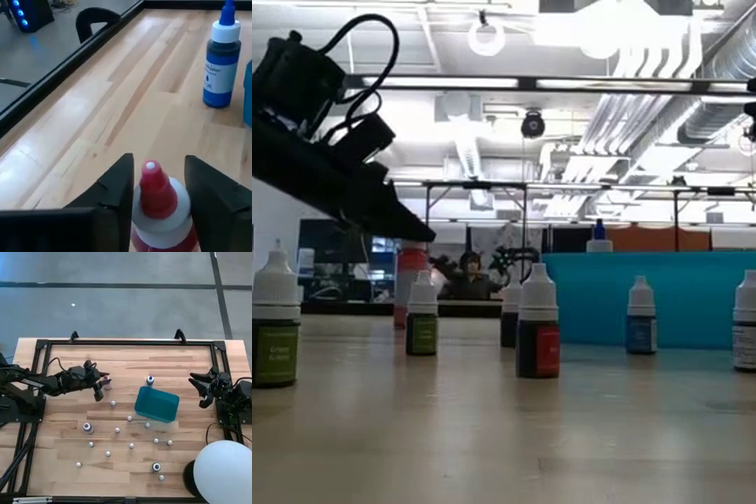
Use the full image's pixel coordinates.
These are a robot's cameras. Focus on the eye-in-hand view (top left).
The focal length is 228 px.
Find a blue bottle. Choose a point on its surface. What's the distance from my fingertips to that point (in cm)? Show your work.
Where the fingertips would meet: pixel (166, 167), depth ~ 11.0 cm
Blue bottle: pixel (223, 62), depth ~ 23.4 cm
Forward = object depth - fingertip depth = 23.4 - 11.0 = 12.4 cm
Right of the fingertips ~ 7.0 cm
Down from the fingertips ~ -8.7 cm
Distance = sqrt(forward**2 + right**2 + down**2) = sqrt(12.4**2 + 7.0**2 + (-8.7)**2) = 16.7 cm
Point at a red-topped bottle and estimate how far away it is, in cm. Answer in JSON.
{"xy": [157, 203], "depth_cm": 8.0}
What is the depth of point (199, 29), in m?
0.45
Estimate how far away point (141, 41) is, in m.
0.44
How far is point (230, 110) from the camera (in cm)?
27.1
